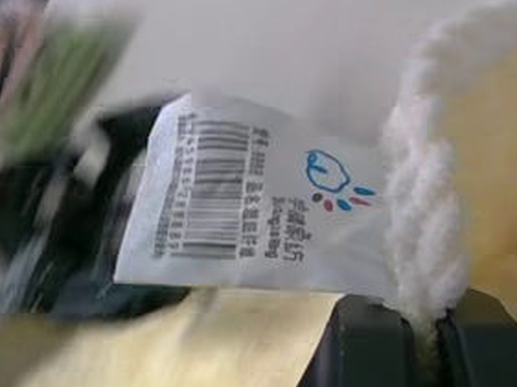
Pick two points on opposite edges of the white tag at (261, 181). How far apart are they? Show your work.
Real span ≈ 3.4 cm
Opposite edges: (254, 286), (267, 109)
Span in pixels = √((267 − 254)² + (286 − 109)²) = 177 px
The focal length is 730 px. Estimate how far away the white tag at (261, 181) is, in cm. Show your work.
Depth = focal length × real span ÷ span in pixels = 730 × 3.4 ÷ 177 = 14.0 cm
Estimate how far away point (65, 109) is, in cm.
51.7
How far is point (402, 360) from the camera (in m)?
0.073
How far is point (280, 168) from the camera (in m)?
0.129
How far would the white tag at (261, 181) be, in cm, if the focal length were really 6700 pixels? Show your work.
Depth = focal length × real span ÷ span in pixels = 6700 × 3.4 ÷ 177 = 128.7 cm
